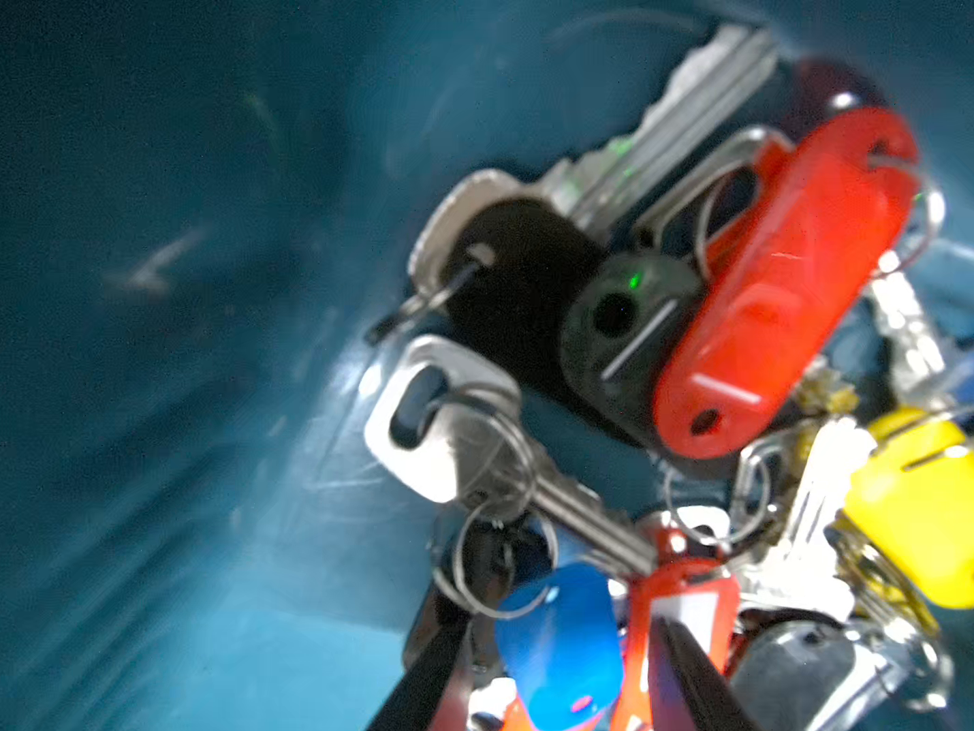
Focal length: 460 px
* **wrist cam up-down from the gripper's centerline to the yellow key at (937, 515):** 1.4 inches up
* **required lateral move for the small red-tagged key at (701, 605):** right
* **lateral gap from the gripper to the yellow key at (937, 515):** 2.6 inches right
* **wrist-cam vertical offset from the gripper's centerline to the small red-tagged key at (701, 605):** 0.8 inches up
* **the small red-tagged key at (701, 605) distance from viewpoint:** 3.2 inches
